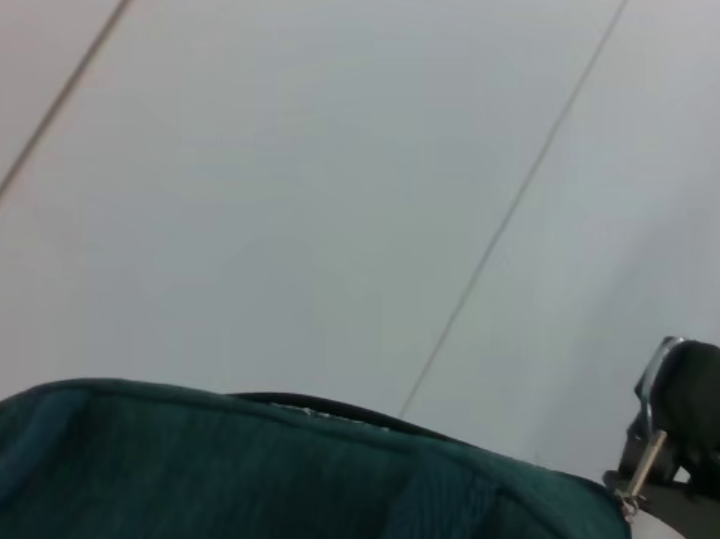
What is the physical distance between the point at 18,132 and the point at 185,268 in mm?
119

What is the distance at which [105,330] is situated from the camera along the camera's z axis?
0.47m

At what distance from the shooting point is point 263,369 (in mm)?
558

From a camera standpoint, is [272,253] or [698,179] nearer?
[272,253]

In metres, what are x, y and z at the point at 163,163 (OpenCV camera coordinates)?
(-0.099, -0.053, 0.462)

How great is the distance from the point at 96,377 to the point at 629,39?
505 mm

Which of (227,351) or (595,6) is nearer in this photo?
(227,351)

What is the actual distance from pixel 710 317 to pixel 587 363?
0.28 meters

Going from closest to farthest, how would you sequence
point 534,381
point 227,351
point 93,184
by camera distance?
point 93,184 < point 227,351 < point 534,381

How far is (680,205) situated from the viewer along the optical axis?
0.92 m

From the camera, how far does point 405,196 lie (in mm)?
607

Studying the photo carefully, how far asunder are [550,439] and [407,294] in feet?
1.03

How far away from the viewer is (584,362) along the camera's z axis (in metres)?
0.88

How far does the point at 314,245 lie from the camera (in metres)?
0.56

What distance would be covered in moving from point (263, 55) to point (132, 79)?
8.0 cm

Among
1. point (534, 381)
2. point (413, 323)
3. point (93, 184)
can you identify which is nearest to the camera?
point (93, 184)

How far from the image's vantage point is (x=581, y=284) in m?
0.82

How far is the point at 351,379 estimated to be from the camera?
62.3 centimetres

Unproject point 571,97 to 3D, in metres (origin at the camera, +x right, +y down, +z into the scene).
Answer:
(0.163, -0.133, 0.712)

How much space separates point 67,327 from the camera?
0.45 metres

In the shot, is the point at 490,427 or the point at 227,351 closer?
the point at 227,351

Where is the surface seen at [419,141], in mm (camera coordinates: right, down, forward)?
(39, -84, 599)

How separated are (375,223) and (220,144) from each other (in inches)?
5.58
